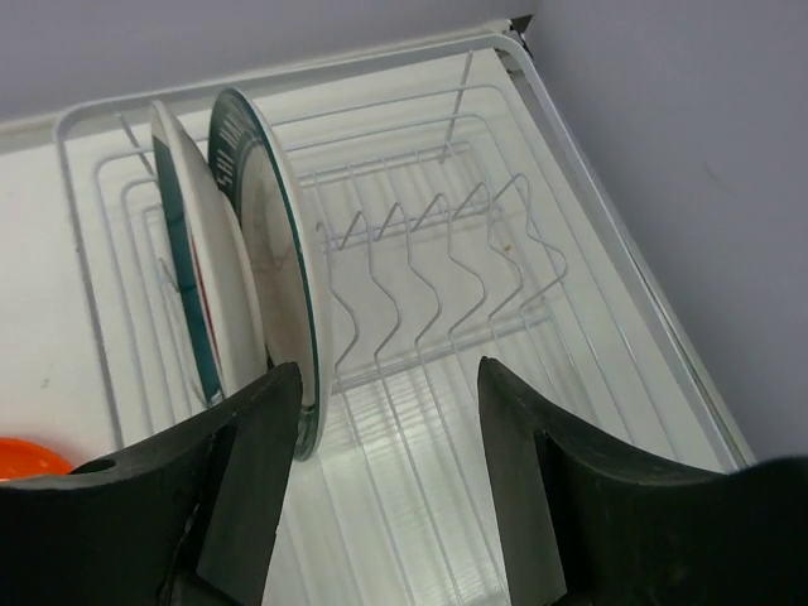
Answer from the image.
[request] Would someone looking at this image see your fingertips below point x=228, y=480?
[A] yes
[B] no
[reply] [B] no
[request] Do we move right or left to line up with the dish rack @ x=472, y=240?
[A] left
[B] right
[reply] [B] right
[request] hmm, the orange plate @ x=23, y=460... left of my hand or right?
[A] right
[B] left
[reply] [B] left
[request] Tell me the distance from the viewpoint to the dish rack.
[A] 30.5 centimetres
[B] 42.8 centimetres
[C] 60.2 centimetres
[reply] [B] 42.8 centimetres
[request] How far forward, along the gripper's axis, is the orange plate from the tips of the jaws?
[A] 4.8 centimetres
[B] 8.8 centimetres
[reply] [A] 4.8 centimetres
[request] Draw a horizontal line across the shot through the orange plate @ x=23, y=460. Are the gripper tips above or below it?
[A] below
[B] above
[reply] [B] above
